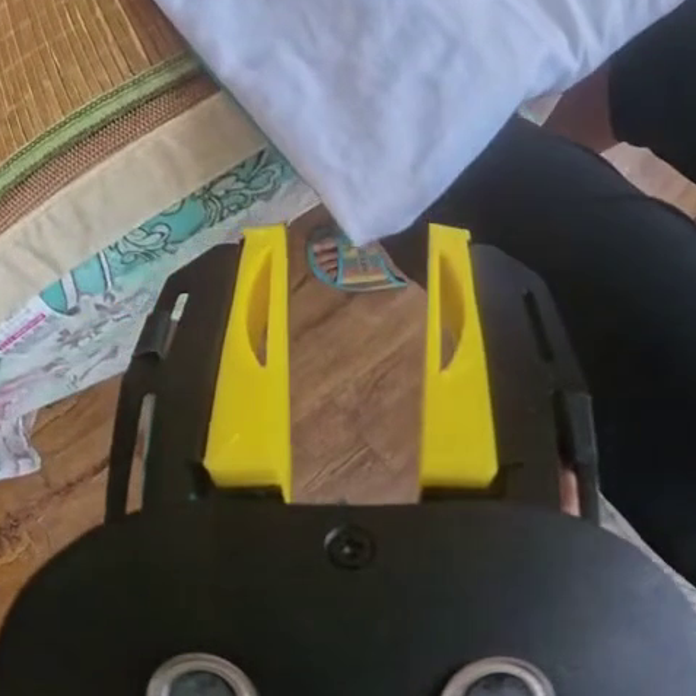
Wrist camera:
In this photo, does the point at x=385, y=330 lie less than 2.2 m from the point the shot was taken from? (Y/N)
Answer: Y
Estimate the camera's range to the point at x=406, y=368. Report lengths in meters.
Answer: ~0.879 m
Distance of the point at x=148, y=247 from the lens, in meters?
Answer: ~0.218 m
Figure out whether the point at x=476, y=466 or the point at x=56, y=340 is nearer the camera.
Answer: the point at x=476, y=466
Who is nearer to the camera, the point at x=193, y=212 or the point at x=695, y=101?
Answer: the point at x=193, y=212
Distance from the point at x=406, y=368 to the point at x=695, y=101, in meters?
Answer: ~0.703 m
